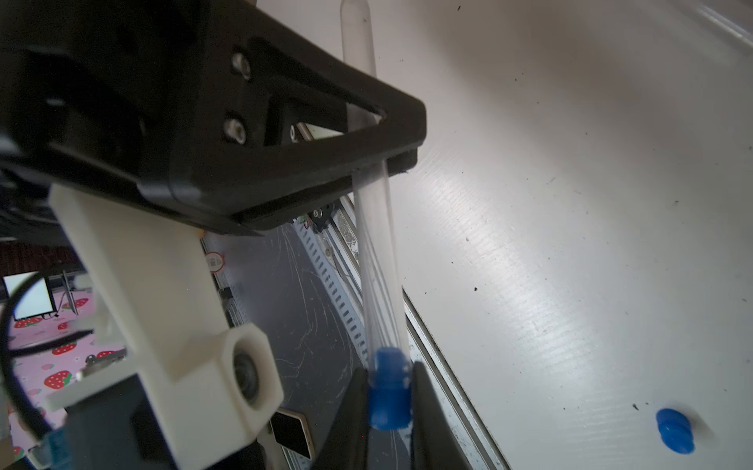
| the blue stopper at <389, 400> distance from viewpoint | 3 in |
